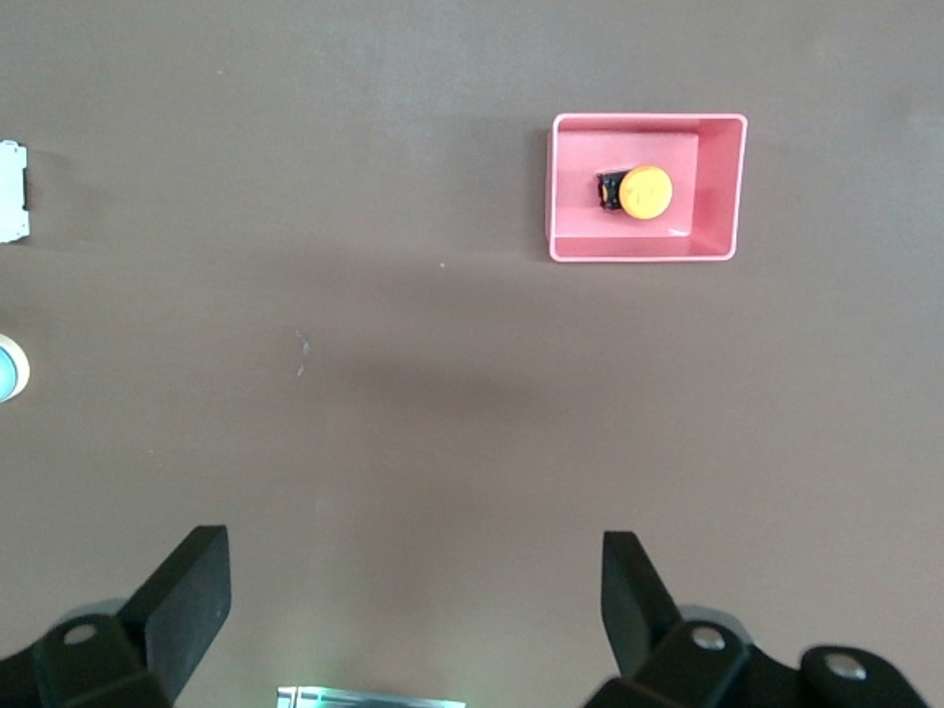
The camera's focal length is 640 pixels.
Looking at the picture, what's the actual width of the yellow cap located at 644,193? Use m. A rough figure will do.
approximately 0.04 metres
